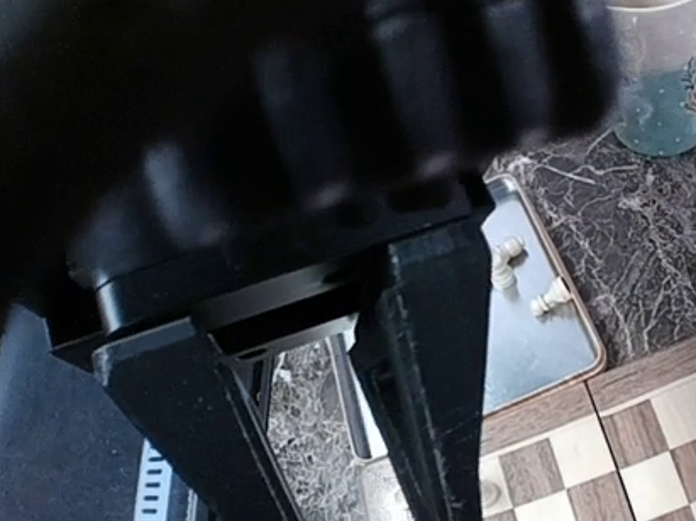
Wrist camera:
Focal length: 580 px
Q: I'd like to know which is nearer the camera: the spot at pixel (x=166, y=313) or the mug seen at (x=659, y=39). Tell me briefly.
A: The spot at pixel (x=166, y=313), by the look of it.
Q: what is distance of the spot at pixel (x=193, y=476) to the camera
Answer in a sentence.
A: That's 9.4 cm.
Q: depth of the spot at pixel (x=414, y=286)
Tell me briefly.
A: 10.3 cm.
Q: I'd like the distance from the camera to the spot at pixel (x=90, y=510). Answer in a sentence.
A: The depth is 44.6 cm.
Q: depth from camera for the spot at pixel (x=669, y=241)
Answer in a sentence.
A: The camera is 33.7 cm from the spot at pixel (x=669, y=241).
